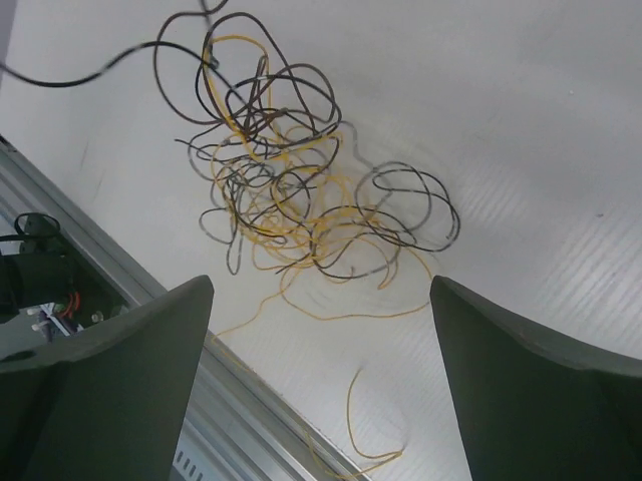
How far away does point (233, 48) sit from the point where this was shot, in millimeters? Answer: About 355 mm.
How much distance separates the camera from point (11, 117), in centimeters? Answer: 52.7 cm or so.
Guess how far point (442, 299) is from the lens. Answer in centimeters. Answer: The depth is 13.8 cm.
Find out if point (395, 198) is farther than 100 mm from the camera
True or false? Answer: True.
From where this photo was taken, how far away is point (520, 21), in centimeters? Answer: I'd estimate 26.0 cm.
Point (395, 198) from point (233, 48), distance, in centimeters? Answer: ~20.6 cm
